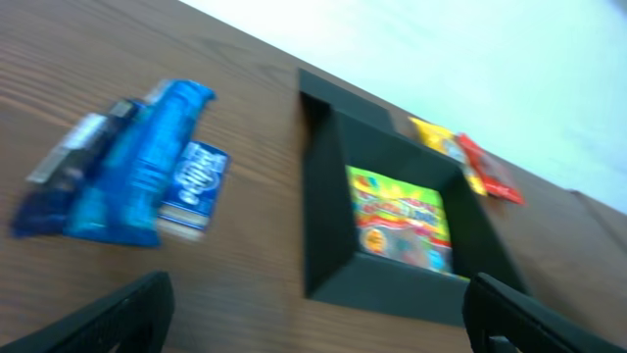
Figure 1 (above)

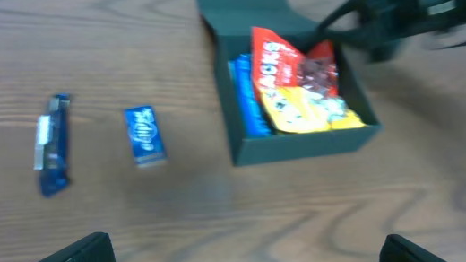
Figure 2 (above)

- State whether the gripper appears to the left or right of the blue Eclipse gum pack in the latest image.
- right
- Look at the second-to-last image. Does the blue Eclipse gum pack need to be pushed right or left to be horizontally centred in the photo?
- right
